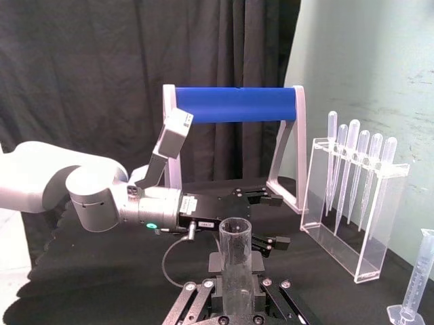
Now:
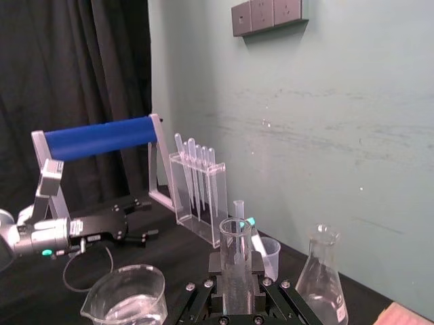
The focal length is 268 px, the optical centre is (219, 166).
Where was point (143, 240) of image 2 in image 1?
[268, 247]
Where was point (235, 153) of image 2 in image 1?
hidden
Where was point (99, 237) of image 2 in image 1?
[212, 225]
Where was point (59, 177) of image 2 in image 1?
[183, 135]
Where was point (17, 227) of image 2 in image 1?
[128, 187]
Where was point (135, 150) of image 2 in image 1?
[260, 130]
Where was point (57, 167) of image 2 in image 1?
[184, 120]
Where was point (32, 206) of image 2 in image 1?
[146, 166]
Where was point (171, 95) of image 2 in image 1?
[307, 76]
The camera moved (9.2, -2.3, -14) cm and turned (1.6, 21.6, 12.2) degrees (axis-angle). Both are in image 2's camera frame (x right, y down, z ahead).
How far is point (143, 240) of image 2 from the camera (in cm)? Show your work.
Match in image 1: (268, 247)
Lens distortion: small
Without the rotation = (268, 247) rotated by (-1.6, -21.6, -12.2) degrees = (184, 253)
Disparity in x = 184 - 143 = 41 px
Pixels from centre = 184 - 219 = -35 px
Depth = (focal length · move right - pixels from centre · move ahead) / disparity = (268 · 9.2 - (-35) · (-14)) / 41 = (2465.6 - 490) / 41 = 1975.6 / 41 = 48.2 cm
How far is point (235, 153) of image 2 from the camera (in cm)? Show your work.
Match in image 1: hidden, so can't triangulate
Estimated depth ≈ 108.1 cm
